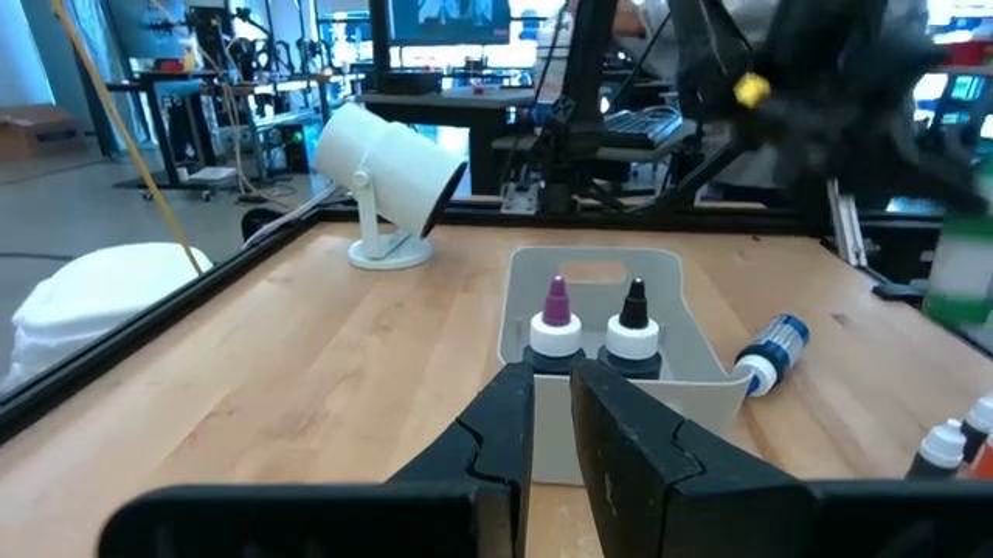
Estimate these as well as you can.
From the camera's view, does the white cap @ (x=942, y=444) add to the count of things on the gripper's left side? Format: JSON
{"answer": "no"}
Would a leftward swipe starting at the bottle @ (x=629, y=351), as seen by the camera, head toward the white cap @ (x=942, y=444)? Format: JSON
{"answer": "no"}
